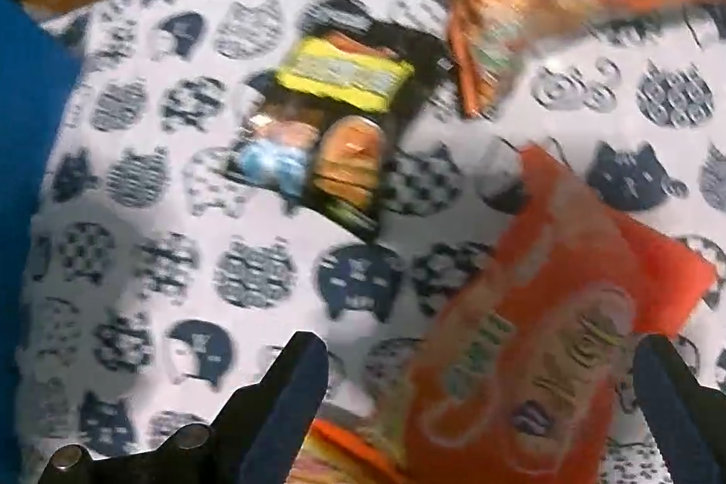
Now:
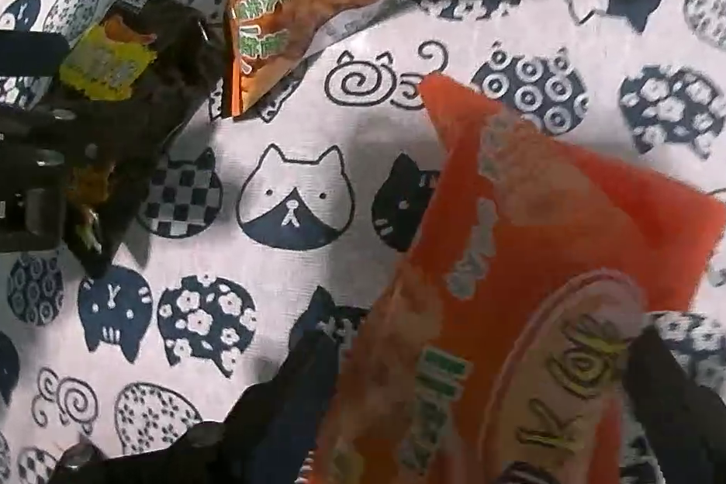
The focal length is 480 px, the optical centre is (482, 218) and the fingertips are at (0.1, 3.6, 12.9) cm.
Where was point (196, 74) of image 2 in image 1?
[431, 82]
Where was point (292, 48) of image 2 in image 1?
[515, 64]
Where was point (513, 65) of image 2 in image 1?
[663, 76]
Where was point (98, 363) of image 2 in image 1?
[343, 329]
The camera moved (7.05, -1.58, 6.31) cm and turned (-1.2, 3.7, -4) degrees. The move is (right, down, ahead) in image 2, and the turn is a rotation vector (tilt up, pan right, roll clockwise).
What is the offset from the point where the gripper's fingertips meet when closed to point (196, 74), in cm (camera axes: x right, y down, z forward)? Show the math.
Match in image 1: (431, 82)
Lens distortion: too large to triangulate
Depth ~ 14.6 cm
Right of the camera ~ -10.4 cm
Down from the camera ~ -5.2 cm
From the fingertips = (right, down, depth) - fingertips = (-10.4, -5.2, 14.6) - (0.1, 3.6, 12.9) = (-10.5, -8.8, 1.7) cm
Would closing now pinch that exact spot? no
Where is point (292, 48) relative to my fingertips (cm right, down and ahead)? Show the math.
Match in image 1: (515, 64)
Lens distortion: too large to triangulate
Depth ~ 14.3 cm
Right of the camera ~ -6.3 cm
Down from the camera ~ -5.6 cm
From the fingertips = (right, down, depth) - fingertips = (-6.3, -5.6, 14.3) - (0.1, 3.6, 12.9) = (-6.4, -9.2, 1.4) cm
Would closing now pinch that exact spot? no
